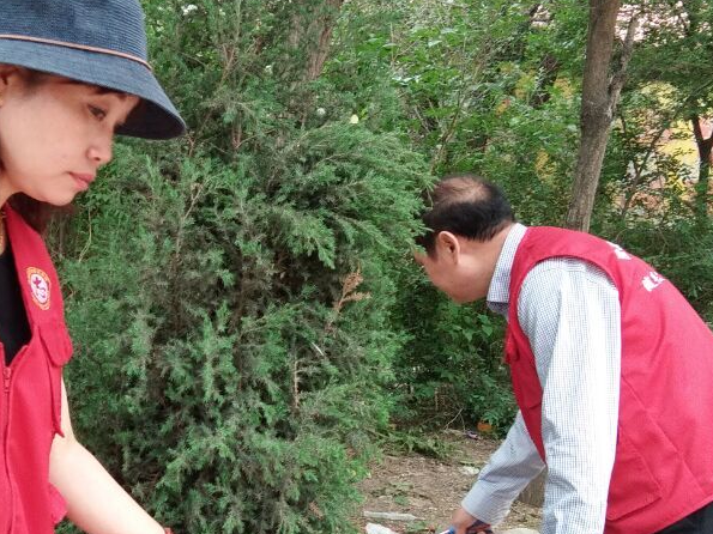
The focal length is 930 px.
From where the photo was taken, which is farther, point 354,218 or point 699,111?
point 699,111

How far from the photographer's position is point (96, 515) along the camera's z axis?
5.25 ft

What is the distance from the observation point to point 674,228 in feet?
36.9

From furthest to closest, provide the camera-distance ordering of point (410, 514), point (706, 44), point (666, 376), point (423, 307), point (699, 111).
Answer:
point (699, 111)
point (706, 44)
point (423, 307)
point (410, 514)
point (666, 376)

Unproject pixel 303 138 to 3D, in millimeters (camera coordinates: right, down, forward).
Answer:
(-134, -313, 2314)

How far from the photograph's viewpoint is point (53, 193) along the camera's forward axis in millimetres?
1294

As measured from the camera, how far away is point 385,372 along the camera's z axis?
239 centimetres

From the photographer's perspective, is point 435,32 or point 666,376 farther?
point 435,32

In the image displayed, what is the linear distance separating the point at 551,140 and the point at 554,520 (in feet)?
21.7

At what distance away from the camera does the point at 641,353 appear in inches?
86.5

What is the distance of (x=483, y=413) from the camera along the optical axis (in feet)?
25.3

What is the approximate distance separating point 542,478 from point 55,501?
14.7 ft

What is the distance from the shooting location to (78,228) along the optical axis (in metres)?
3.04

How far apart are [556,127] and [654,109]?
418 centimetres

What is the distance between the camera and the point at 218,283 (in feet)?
7.52

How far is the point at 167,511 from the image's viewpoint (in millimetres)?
2201

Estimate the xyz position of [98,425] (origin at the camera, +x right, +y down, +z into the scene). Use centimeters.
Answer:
(-64, 40, 225)

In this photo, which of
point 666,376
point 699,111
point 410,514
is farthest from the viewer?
point 699,111

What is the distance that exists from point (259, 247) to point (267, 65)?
500mm

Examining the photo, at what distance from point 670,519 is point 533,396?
39cm

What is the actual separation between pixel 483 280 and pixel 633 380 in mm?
432

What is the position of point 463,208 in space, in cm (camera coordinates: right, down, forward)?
(25, -14, 238)

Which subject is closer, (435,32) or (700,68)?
(435,32)
